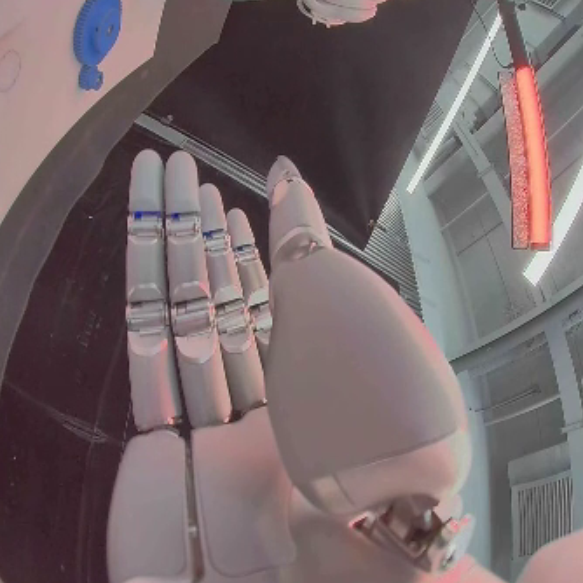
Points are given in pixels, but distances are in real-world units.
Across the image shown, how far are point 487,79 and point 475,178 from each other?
1.231 meters

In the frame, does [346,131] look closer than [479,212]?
Yes

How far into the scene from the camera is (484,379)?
1927mm

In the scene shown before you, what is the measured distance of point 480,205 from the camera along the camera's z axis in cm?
222.3

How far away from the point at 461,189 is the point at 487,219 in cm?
47.2

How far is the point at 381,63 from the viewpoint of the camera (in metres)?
0.889

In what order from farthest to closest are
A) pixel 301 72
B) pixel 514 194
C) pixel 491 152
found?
1. pixel 491 152
2. pixel 301 72
3. pixel 514 194

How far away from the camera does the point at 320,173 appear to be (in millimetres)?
1155

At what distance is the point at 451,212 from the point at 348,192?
84.09 inches

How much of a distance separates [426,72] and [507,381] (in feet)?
7.884

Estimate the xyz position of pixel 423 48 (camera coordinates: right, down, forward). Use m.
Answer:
(0.690, -1.035, 0.854)

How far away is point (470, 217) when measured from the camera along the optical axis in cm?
232.5

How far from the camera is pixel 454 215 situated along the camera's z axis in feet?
8.046

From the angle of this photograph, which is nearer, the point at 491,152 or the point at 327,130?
the point at 327,130

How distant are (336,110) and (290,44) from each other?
339 mm

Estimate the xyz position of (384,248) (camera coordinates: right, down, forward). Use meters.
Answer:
(0.621, -0.223, 1.484)

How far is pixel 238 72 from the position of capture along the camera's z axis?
818 millimetres

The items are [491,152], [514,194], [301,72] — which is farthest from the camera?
[491,152]

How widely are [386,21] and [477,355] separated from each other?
1991 millimetres

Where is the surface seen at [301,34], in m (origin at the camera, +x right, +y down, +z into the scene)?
(0.021, -0.879, 0.768)

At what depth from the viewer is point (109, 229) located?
65.8cm

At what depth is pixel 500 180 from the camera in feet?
5.376

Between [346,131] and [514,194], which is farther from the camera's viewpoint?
[346,131]
